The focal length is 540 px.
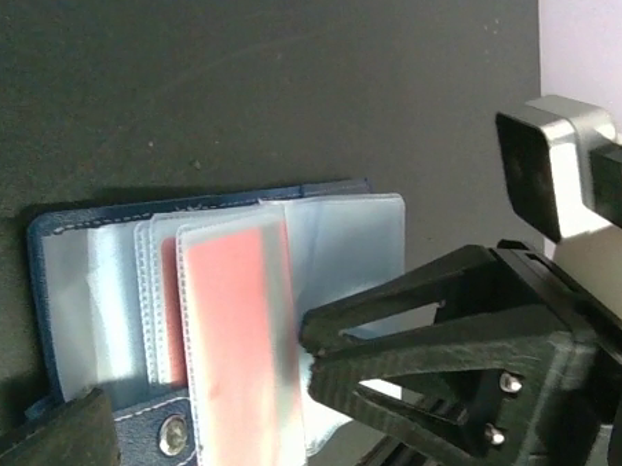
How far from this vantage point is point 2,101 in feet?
0.395

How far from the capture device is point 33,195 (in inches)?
4.95

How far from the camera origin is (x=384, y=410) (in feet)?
0.573

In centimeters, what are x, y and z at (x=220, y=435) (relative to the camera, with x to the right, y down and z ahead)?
(-2.5, 5.6, 15.0)

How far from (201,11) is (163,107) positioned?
3.6 cm

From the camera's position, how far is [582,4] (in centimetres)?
67.3

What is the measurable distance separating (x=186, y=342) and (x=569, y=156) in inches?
4.79

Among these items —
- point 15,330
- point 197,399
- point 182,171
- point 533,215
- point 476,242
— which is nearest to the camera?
point 15,330

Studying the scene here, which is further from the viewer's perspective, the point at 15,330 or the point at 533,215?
the point at 533,215

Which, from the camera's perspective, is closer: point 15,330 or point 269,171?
point 15,330

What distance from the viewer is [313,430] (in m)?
0.203

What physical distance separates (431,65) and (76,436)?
0.301 metres

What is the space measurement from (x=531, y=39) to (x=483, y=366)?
0.539 m

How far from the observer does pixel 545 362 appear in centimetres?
15.5

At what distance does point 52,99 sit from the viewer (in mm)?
130

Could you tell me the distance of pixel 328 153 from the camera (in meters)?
0.229

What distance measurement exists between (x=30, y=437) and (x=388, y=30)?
0.833 ft

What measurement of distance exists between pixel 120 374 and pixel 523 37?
21.98 inches

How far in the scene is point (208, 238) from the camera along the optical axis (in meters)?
0.147

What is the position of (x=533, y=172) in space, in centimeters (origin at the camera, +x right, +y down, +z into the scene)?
(7.4, -2.0, 17.6)

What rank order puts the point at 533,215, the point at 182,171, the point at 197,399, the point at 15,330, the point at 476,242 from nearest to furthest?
the point at 15,330
the point at 197,399
the point at 182,171
the point at 533,215
the point at 476,242

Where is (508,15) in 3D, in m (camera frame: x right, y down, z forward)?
(0.188, -0.207, 0.502)

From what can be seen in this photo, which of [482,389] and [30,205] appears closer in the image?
[30,205]
